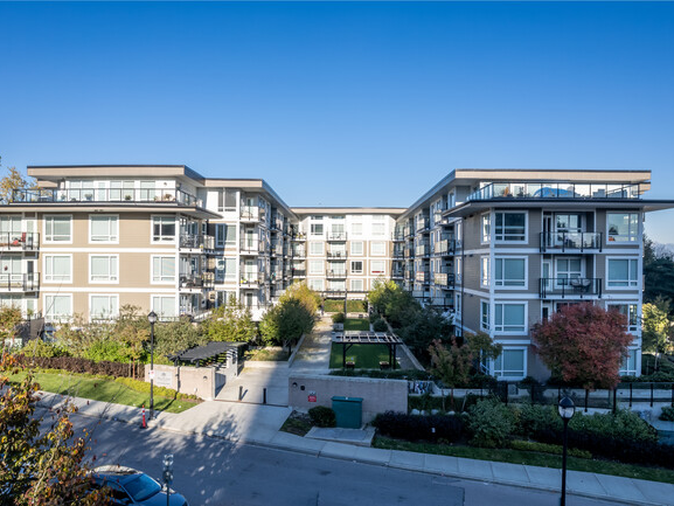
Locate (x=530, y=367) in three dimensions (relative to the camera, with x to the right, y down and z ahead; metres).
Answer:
(11.69, 6.92, 26.71)

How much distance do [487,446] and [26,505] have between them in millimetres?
16641

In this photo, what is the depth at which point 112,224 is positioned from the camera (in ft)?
97.6

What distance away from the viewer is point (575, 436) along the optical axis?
17865mm

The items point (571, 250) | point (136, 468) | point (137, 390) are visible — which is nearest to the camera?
point (136, 468)

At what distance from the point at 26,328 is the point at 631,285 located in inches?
1538

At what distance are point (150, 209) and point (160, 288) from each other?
17.8 ft

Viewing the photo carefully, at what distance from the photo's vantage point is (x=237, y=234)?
3640cm

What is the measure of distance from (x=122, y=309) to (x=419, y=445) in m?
19.9

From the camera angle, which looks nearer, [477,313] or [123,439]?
[123,439]

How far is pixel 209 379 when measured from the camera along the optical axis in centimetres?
2264

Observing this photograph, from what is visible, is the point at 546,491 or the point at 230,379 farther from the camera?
the point at 230,379

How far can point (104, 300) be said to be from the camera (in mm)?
29764

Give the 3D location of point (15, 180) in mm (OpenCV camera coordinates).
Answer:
(-34686, -7812, 45689)

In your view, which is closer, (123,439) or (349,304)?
(123,439)

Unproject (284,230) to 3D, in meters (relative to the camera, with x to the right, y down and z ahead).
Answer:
(-6.49, -2.72, 53.20)

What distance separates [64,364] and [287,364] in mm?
13771

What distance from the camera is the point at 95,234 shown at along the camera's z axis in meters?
29.8

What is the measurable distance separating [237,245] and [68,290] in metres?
12.8

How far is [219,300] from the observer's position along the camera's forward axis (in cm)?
3619

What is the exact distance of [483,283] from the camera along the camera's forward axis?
92.8 ft

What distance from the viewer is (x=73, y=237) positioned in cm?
2991

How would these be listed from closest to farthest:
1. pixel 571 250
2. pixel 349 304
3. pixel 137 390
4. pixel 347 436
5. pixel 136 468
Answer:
pixel 136 468, pixel 347 436, pixel 137 390, pixel 571 250, pixel 349 304
